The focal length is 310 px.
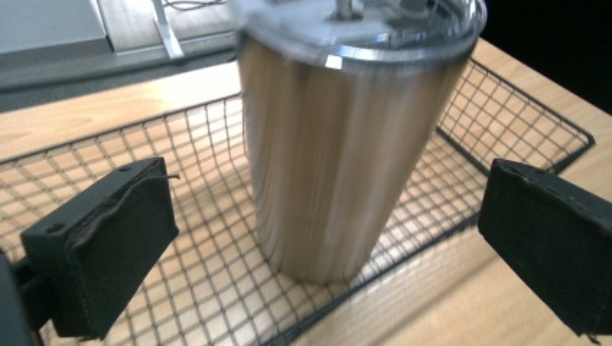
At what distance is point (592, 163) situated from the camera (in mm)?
312

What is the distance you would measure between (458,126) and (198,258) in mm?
289

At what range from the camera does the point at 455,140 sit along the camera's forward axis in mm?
319

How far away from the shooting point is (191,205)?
0.843ft

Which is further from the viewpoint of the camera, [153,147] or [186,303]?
[153,147]

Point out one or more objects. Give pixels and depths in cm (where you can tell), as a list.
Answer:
- basket [420, 216]: 26.1 cm
- clear lid [404, 32]
- tumbler [328, 165]

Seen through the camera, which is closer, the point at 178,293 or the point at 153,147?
the point at 178,293

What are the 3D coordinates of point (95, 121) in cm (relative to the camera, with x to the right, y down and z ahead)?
(-21.2, -5.2, 31.4)

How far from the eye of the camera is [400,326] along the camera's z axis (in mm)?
206

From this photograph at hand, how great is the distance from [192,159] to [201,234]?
8.1 cm

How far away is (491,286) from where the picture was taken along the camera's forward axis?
0.23 metres

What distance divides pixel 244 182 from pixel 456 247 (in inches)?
7.16

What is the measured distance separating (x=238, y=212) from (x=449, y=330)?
6.84 inches

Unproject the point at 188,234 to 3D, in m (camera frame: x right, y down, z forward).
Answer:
(-0.090, 0.047, 0.240)

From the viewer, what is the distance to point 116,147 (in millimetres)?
293

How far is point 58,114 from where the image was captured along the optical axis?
0.32 meters

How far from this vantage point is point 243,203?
26.1 cm
